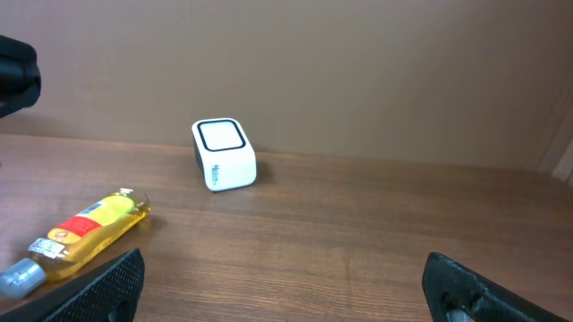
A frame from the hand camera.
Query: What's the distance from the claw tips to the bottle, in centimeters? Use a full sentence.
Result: The bottle lies roughly 31.3 centimetres from the fingertips.
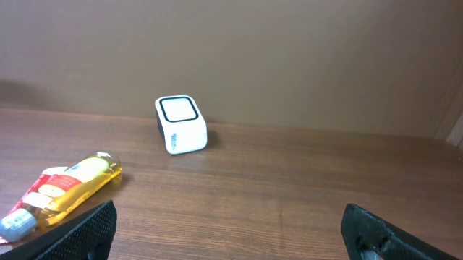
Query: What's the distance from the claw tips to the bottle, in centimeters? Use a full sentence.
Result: The bottle lies roughly 31.3 centimetres from the fingertips.
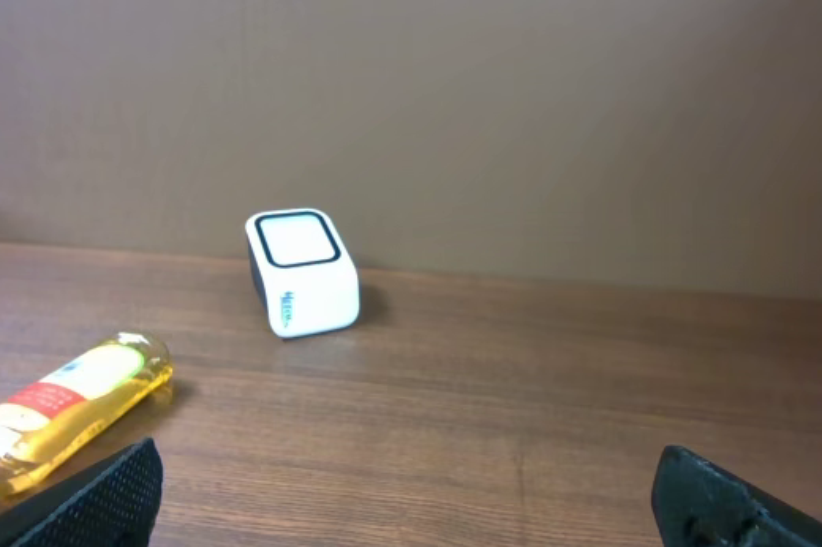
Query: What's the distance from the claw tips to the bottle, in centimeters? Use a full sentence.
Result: The bottle lies roughly 31.0 centimetres from the fingertips.
